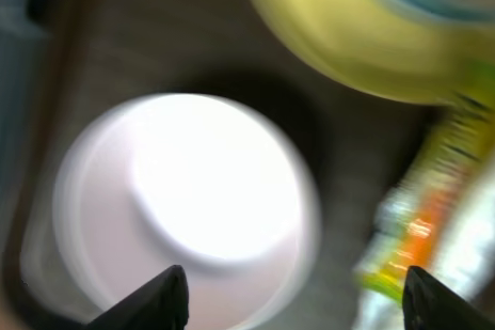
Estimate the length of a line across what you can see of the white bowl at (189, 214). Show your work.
Physical size ≈ 16.5 cm
Edges: (60, 169), (314, 254)
Apparent size = √((314 - 60)² + (254 - 169)²) = 268 px
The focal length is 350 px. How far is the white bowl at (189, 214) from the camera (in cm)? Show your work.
Distance = focal length × physical size / apparent size = 350 × 16.5 / 268 = 21.5 cm
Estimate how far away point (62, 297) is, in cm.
22.3
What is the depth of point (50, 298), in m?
0.223
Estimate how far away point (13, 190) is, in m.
0.208
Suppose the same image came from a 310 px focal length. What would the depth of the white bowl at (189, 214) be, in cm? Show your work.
Distance = focal length × physical size / apparent size = 310 × 16.5 / 268 = 19.1 cm
